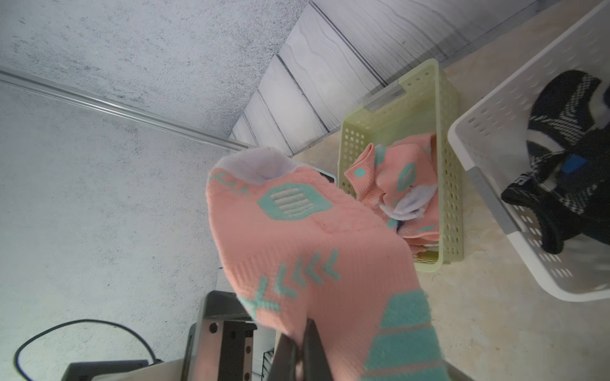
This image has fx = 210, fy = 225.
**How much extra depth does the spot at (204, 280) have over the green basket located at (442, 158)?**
432 millimetres

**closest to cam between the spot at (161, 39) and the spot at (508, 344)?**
the spot at (508, 344)

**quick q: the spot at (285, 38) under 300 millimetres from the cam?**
no

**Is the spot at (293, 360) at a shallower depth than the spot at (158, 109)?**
yes

